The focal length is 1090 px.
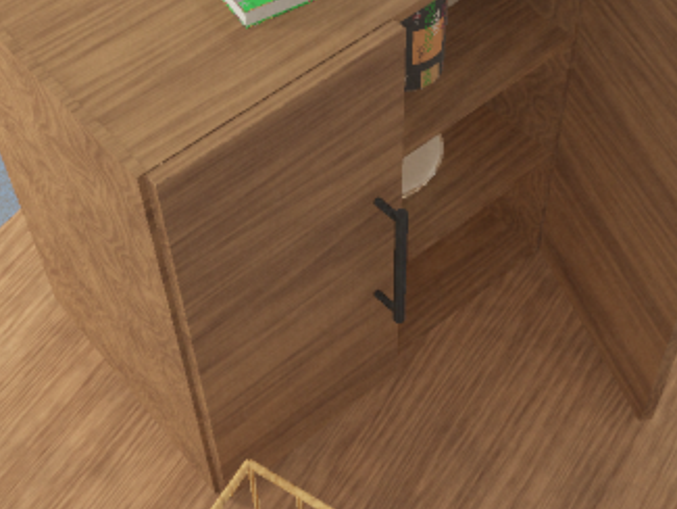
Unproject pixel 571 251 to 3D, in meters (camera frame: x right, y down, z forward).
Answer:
(0.241, -0.005, 1.193)

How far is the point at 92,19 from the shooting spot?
82.4cm

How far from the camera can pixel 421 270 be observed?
1.26 metres

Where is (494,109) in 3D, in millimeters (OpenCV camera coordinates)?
(164, -155, 1186)

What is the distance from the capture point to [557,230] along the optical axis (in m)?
1.22

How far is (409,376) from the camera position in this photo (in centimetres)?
119.0

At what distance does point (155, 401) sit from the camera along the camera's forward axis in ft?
3.62

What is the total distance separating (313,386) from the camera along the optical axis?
107.6 cm

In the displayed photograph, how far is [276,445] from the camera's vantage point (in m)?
1.10

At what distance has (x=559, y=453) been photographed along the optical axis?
1136 millimetres

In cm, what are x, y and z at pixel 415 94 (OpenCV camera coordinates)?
(6.7, -14.3, 98.6)

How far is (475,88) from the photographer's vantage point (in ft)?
3.24
